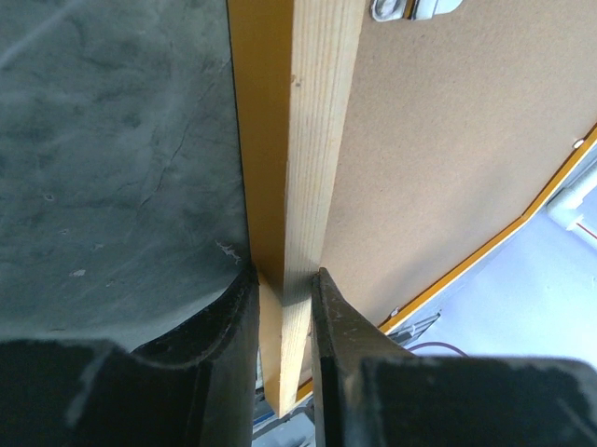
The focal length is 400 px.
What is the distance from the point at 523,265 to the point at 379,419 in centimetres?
82.1

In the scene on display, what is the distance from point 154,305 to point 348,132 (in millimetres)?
80

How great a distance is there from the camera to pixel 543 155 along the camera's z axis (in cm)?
29.2

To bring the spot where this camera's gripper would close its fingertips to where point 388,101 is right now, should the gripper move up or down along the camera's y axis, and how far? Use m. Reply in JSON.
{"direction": "up", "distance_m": 0.056}

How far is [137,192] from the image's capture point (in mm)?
89

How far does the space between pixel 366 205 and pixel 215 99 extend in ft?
0.307

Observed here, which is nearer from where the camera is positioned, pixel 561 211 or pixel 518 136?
pixel 518 136

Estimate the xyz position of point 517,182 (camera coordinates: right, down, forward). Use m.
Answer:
(0.166, -0.031, 0.302)

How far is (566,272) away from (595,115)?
0.500 metres

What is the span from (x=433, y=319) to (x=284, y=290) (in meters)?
0.708

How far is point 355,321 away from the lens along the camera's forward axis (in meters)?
0.093

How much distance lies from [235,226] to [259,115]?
0.151 feet

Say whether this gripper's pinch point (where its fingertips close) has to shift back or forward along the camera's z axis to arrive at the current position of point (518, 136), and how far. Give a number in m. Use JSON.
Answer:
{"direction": "forward", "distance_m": 0.075}

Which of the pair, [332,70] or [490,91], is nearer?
[332,70]

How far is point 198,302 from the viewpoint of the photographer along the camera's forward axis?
143mm

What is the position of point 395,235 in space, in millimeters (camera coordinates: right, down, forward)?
(52, 6, 215)

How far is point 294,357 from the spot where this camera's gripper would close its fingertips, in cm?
6.6

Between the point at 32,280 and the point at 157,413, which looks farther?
the point at 32,280

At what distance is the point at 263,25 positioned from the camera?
2.73 inches

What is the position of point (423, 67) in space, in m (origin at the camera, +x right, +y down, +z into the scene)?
(0.038, -0.047, 0.120)

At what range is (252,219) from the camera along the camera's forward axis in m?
0.120

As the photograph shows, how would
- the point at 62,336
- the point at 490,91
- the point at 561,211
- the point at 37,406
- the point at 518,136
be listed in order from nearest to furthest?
the point at 37,406
the point at 62,336
the point at 490,91
the point at 518,136
the point at 561,211

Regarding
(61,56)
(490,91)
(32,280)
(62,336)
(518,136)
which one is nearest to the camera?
(61,56)

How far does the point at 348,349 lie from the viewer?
7.5cm

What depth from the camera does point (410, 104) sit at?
5.17 inches

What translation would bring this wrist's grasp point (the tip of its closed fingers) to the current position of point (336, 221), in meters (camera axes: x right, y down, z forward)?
(0.018, -0.019, 0.008)

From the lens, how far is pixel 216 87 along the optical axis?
8.3cm
